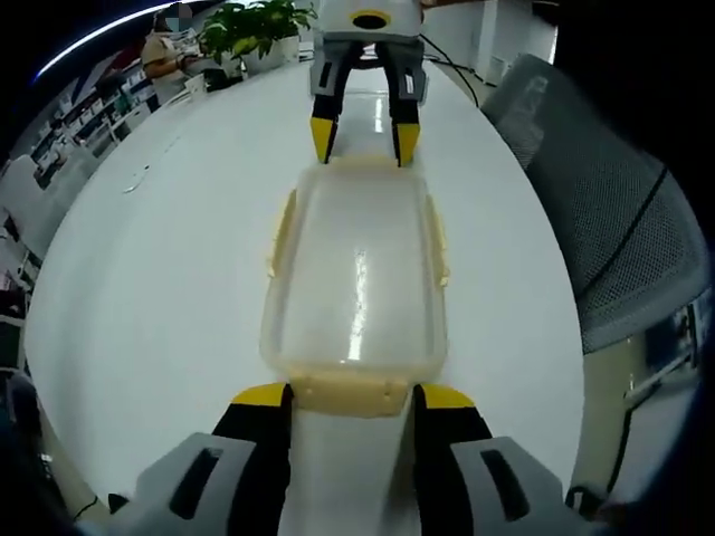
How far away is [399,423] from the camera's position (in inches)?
4.42

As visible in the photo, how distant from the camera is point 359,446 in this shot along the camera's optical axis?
0.107 metres

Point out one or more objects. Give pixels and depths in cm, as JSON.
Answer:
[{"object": "white table", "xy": [155, 278], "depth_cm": 15.9}, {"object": "yellow latches", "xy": [283, 232], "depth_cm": 15.9}, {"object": "container", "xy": [355, 278], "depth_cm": 15.1}]

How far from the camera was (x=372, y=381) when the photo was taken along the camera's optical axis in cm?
11.3

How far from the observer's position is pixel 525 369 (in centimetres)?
12.0

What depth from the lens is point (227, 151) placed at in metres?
0.244

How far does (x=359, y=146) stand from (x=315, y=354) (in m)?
0.209

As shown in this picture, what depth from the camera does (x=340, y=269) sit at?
0.507 feet

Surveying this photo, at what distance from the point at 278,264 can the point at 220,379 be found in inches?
3.41

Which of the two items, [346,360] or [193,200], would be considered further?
[193,200]

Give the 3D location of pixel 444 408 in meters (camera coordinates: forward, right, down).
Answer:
(0.079, 0.036, 0.053)

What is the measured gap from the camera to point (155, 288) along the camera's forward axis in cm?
15.4

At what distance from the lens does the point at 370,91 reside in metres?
0.325

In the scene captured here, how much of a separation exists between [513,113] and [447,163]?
0.241 m

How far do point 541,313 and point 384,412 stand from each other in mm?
137

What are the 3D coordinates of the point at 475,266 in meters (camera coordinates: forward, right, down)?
(0.157, 0.089, -0.007)

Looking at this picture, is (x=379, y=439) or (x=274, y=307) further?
(x=274, y=307)

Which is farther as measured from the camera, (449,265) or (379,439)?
(449,265)
